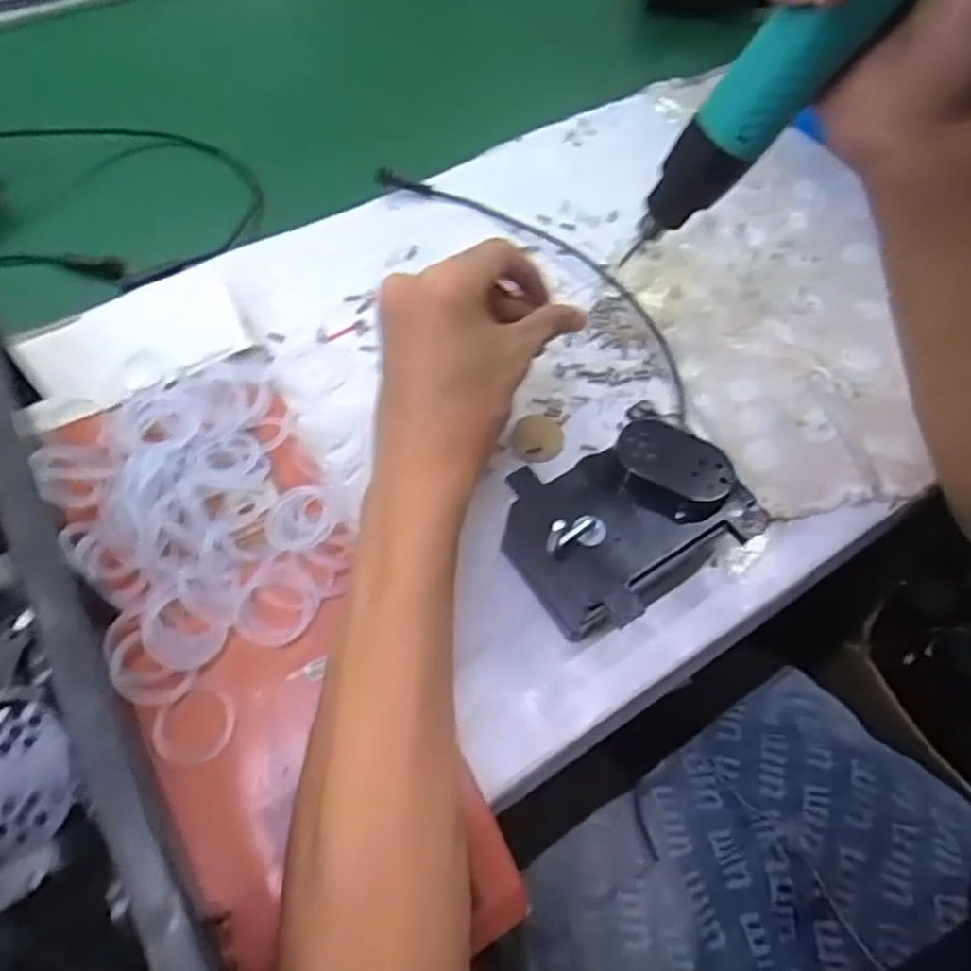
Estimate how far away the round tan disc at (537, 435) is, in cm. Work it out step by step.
Edges: (509, 438), (564, 438)
Physical size ≈ 2.9 cm
Apparent size = 564 − 509 = 55 px
Focal length ≈ 750 px
Distance = focal length × physical size / apparent size = 750 × 2.9 / 55 = 39.5 cm
